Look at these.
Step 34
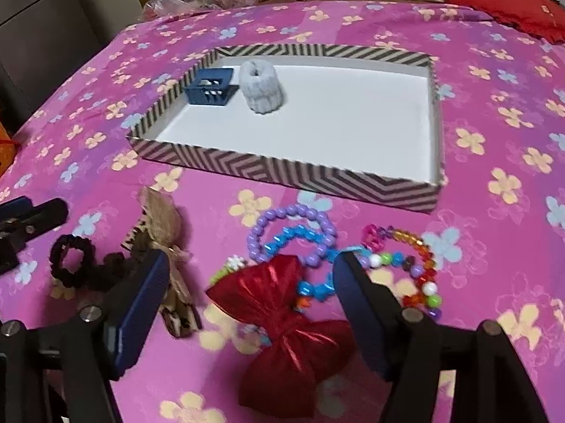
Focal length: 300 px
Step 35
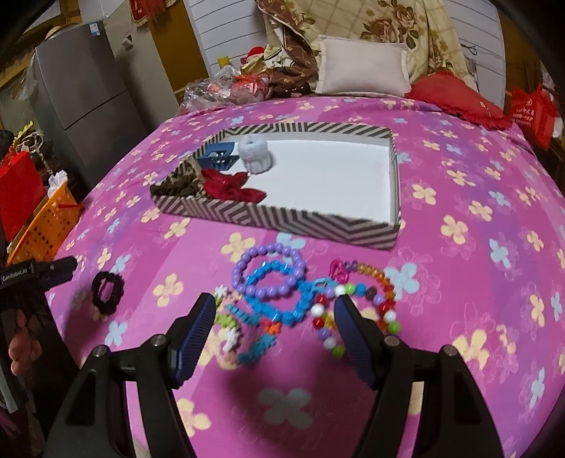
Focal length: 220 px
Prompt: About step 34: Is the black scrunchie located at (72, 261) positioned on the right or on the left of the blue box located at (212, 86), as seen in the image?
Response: left

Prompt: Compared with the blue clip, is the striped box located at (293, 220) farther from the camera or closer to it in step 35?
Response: closer

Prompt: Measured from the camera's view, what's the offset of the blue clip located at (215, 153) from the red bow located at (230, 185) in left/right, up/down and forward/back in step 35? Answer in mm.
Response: 50 left, 90 up, 94 forward

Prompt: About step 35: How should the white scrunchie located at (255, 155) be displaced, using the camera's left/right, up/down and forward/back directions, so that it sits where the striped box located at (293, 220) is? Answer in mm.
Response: 44 right, 102 down, 86 back

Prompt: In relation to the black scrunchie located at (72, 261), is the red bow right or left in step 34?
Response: right

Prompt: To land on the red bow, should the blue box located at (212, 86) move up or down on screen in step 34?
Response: down

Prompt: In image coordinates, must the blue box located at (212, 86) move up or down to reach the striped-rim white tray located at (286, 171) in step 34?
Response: down

